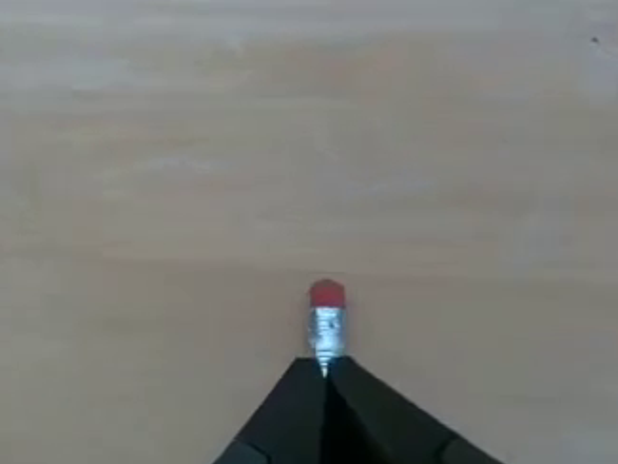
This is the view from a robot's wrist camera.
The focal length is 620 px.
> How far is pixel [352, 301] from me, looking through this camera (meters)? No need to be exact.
0.12 m.
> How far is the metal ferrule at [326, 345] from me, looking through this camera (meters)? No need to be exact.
0.11 m.
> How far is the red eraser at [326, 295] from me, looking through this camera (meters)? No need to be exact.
0.12 m.
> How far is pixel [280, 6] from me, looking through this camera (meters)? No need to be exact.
0.16 m.
